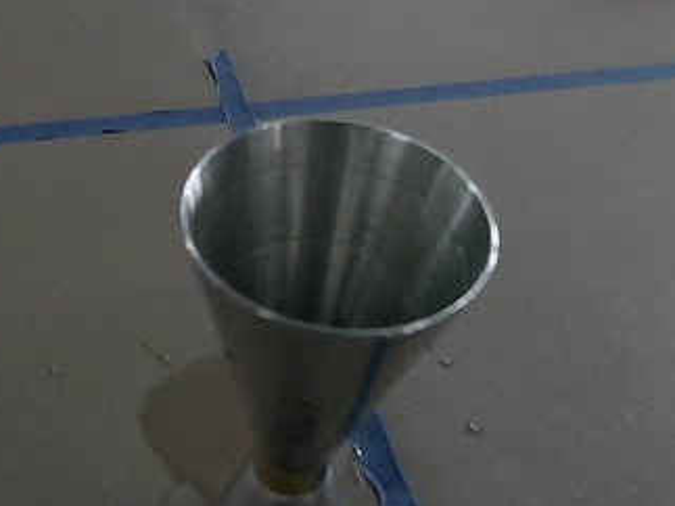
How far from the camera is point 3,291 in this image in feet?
0.915

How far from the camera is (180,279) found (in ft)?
0.956

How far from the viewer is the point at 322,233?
17.2 centimetres

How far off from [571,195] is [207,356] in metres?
0.145

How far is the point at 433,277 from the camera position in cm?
16.2

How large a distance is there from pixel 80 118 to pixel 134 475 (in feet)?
0.489

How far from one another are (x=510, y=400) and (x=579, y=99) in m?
0.158

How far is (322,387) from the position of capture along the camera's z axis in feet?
0.482

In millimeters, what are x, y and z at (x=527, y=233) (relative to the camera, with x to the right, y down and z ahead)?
(63, -7, 327)

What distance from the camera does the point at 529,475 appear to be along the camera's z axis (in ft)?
0.848

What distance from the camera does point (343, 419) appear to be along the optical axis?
16.0 centimetres

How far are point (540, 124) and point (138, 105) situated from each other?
151mm

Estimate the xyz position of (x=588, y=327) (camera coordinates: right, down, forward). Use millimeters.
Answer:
(74, 22, 299)

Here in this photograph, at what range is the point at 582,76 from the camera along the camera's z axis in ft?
1.313

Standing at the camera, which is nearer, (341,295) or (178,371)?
(341,295)

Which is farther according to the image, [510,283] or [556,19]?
[556,19]

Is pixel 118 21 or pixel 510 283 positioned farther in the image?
pixel 118 21

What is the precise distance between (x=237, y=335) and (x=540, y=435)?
0.146 metres

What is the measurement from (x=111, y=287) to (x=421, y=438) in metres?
0.099

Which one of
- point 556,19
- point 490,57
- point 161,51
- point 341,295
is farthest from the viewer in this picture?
point 556,19

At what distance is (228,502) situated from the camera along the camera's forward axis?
0.704 feet

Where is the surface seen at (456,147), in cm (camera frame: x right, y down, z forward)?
(4.3, -3.8, 35.5)

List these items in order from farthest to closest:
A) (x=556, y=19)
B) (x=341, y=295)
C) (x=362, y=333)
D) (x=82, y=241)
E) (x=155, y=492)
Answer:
1. (x=556, y=19)
2. (x=82, y=241)
3. (x=155, y=492)
4. (x=341, y=295)
5. (x=362, y=333)
